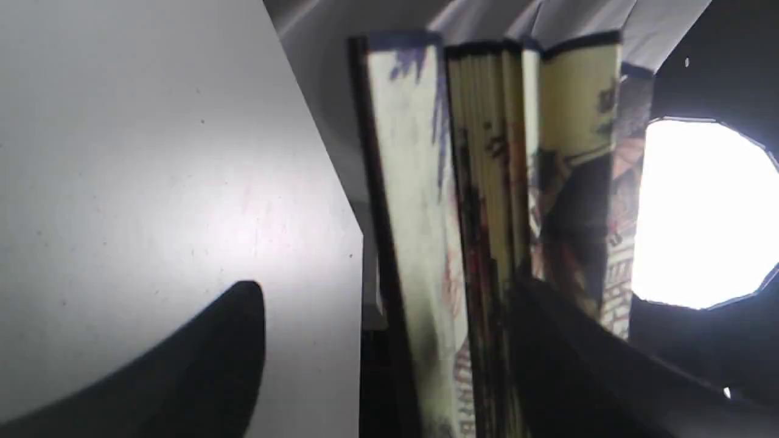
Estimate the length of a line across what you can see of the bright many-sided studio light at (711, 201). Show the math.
Actual span ≈ 84.9 cm
Endpoints: (702, 308), (718, 124)
Span in the image = √((718 − 702)² + (308 − 124)²) = 185 px
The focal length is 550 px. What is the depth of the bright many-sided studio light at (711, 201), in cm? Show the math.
Distance from the camera = focal length × actual span / span in the image = 550 × 84.9 / 185 = 252.4 cm
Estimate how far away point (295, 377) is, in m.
0.39
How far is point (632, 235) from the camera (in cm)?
18.9
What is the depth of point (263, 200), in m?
0.34
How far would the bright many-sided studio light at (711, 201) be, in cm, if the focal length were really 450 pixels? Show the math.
Distance from the camera = focal length × actual span / span in the image = 450 × 84.9 / 185 = 206.5 cm
